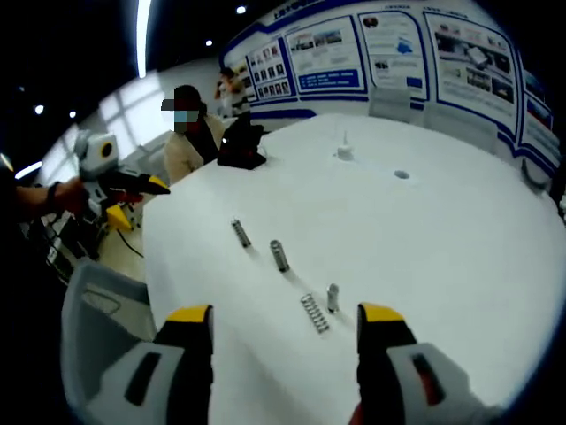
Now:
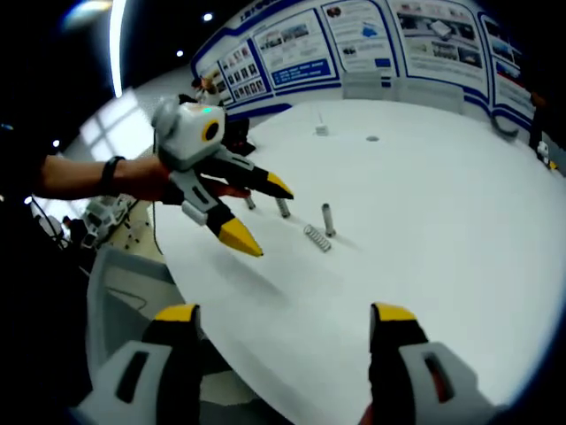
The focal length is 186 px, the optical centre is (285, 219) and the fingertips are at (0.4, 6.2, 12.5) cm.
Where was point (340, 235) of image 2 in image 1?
[343, 314]
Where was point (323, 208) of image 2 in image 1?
[330, 288]
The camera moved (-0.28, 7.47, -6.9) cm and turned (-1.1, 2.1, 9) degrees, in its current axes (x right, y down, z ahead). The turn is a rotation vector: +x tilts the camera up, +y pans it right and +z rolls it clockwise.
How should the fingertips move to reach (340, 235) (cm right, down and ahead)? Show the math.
In image 1: (343, 314)
Lens distortion: too large to triangulate
Depth by eye ≈ 27.3 cm
Right of the camera ≈ 8.3 cm
Down from the camera ≈ 2.5 cm
Offset = (right, down, depth) − fingertips = (8.3, 2.5, 27.3) − (0.4, 6.2, 12.5) = (7.9, -3.7, 14.8) cm
Between the fingers? no
